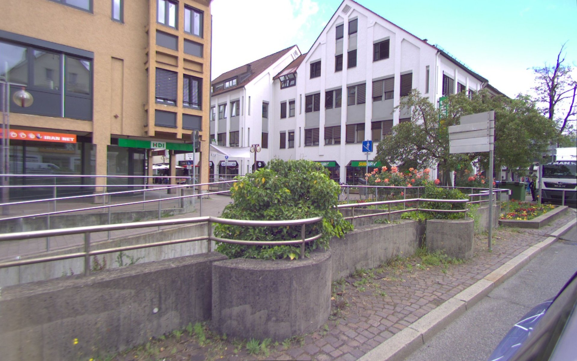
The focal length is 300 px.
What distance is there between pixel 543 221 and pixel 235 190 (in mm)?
10015

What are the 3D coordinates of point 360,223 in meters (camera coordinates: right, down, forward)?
(3.02, 1.79, 11.91)

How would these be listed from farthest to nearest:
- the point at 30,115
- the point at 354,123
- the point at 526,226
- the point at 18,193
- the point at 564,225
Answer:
the point at 354,123 → the point at 18,193 → the point at 30,115 → the point at 564,225 → the point at 526,226

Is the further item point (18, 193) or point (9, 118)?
point (18, 193)

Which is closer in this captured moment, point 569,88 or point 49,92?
point 49,92

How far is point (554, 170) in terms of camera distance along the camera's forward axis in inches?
712

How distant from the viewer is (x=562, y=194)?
1700 cm

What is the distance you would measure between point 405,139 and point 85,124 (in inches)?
634

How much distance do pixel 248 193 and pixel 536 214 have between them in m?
11.7

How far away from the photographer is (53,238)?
8.79m

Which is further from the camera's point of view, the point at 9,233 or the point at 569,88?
the point at 569,88

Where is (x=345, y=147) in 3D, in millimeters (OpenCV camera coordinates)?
(5515, -2605, 27113)

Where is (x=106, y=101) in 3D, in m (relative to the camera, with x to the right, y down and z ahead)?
(-7.75, -3.15, 12.97)

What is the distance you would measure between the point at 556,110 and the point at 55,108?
4390 centimetres

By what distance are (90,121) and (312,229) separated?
33.9 ft

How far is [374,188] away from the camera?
13.7 m

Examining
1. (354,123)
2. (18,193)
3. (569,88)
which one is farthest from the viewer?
(569,88)

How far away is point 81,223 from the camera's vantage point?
32.0 feet

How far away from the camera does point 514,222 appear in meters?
8.81

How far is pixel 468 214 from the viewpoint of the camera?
240 inches

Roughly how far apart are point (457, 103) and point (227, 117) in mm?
25312

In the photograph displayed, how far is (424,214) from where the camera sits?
18.1ft

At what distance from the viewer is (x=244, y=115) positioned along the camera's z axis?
1263 inches
